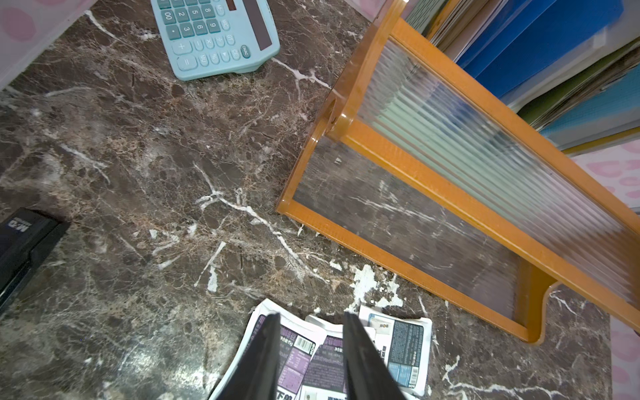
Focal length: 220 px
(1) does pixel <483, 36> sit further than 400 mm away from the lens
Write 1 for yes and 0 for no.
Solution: 0
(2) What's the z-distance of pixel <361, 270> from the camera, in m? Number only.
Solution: 0.333
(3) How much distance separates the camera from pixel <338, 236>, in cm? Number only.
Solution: 30.3
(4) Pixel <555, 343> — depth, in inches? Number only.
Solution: 17.2
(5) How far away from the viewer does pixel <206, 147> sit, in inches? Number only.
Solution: 11.5
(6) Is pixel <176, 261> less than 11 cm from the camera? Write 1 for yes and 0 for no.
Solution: 0
